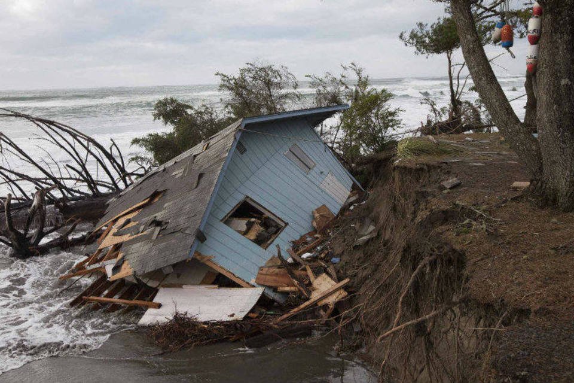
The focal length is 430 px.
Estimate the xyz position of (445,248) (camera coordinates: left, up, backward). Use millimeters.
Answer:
(-2386, -858, -6402)

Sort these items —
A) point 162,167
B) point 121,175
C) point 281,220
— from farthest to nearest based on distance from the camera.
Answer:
point 121,175, point 162,167, point 281,220

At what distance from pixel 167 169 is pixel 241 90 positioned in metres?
10.3

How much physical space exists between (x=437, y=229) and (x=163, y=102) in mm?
21793

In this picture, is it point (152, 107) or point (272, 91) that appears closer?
point (272, 91)

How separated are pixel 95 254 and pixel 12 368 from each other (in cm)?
397

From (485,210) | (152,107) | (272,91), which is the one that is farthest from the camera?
(152,107)

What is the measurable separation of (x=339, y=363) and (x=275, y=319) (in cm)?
180

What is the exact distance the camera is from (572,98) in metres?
6.37

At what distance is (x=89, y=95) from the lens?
7569cm

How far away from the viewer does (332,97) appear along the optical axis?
22344 mm

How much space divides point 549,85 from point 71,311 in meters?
11.3

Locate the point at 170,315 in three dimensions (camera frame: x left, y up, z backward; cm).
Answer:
(252, -268, -924)

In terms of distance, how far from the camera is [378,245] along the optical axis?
32.8 ft

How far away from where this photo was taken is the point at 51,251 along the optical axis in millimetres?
15562

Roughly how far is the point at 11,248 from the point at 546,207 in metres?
17.0

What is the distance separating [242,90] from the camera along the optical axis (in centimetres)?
2366

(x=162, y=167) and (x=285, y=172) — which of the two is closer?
(x=285, y=172)

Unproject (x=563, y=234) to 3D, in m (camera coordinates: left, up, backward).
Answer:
(-3.92, -0.61, -6.04)

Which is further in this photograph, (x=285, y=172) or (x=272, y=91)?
(x=272, y=91)

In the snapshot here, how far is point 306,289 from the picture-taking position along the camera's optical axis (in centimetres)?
970

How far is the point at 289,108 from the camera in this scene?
82.6 feet

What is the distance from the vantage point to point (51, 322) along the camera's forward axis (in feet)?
33.2
